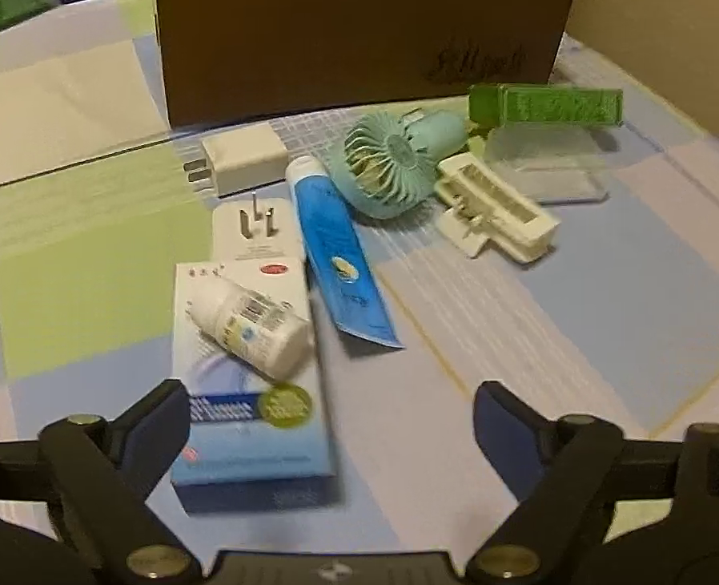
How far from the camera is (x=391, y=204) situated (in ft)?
1.18

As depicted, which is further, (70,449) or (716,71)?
(716,71)

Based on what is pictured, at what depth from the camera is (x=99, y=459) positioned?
83 millimetres

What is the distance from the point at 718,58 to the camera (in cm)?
85.9

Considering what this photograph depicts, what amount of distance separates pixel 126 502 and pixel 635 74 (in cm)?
120.1

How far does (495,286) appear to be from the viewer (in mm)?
352

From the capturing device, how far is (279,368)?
0.784 feet

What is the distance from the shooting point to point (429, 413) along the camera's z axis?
0.963 feet

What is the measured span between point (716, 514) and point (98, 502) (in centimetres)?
8.2

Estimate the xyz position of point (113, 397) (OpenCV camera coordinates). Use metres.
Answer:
(-0.123, 0.054, 0.280)

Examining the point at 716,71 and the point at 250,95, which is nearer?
the point at 250,95

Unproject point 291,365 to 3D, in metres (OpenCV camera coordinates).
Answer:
(-0.028, 0.031, 0.250)

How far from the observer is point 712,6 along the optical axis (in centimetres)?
82.3

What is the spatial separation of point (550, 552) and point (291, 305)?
0.22 m

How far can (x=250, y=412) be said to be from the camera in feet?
0.79

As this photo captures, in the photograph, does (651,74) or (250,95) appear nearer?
(250,95)

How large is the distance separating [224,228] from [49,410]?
138mm

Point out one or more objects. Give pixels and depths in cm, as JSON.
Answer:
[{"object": "tube", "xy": [342, 257], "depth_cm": 33.8}, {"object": "counter", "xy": [46, 185], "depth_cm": 37.4}, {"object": "clip", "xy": [498, 213], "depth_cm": 35.4}, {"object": "blue box", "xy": [254, 417], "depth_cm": 23.8}, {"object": "white bottle", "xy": [254, 325], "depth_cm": 23.7}, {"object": "fan", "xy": [390, 165], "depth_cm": 35.1}]
